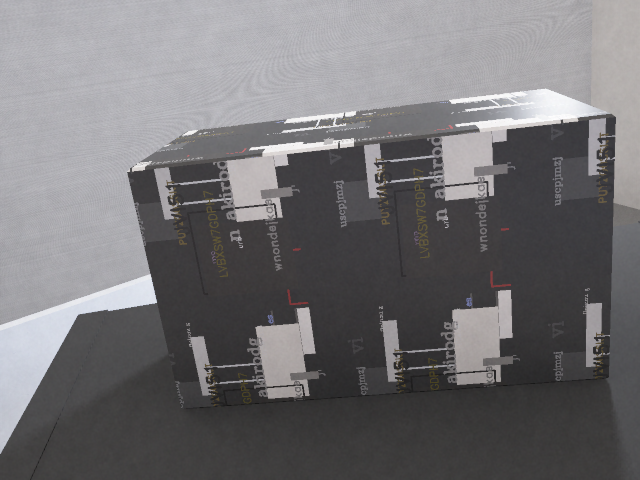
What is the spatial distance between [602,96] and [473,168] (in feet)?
13.23

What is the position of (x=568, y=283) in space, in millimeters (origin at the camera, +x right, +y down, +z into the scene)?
(67, 12, 169)

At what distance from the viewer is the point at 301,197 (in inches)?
6.53

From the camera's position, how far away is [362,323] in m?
0.18

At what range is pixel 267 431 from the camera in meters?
0.17

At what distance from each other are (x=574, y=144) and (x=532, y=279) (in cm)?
3.7

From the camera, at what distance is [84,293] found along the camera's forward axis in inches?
119.22

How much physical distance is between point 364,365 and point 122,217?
2980mm

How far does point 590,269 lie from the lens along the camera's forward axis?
6.59 inches

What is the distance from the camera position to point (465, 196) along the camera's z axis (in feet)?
0.54

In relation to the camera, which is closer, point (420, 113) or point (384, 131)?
point (384, 131)

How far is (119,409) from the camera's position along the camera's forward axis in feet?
0.64

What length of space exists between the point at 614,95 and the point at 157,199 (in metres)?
4.00

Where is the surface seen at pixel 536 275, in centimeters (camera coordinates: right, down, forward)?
(5.8, 1.0, 16.9)

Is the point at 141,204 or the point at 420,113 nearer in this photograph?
the point at 141,204

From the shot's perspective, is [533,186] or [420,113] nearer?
[533,186]

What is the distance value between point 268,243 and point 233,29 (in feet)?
9.80

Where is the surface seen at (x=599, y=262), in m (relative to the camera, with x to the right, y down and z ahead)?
(0.074, 0.006, 0.167)

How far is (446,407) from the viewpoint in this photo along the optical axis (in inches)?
6.90

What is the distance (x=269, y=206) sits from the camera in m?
0.17

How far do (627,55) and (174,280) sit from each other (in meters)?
3.91
